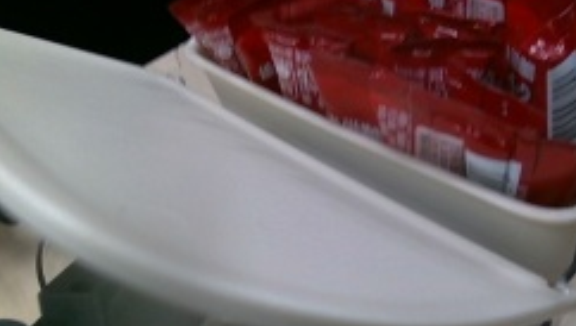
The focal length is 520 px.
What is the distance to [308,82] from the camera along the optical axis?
0.478 feet

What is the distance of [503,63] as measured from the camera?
12.1 centimetres

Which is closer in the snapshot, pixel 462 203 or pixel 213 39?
pixel 462 203

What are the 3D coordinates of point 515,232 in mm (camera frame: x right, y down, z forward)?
(47, 14, 102)

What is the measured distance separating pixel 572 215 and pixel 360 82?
5.7cm

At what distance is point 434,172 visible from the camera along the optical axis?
4.47 inches

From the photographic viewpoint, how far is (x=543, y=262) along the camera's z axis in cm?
10.1

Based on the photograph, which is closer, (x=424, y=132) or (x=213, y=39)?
(x=424, y=132)

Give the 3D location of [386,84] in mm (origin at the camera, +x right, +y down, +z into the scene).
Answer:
(22, -18, 116)

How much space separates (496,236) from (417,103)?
34 mm

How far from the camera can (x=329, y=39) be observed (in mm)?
140

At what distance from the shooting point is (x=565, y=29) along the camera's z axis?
0.109 metres

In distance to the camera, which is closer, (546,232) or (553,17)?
(546,232)

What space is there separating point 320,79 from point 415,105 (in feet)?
0.112

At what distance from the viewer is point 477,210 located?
0.353 ft

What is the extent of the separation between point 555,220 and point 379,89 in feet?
0.159

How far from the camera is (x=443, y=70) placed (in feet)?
0.399
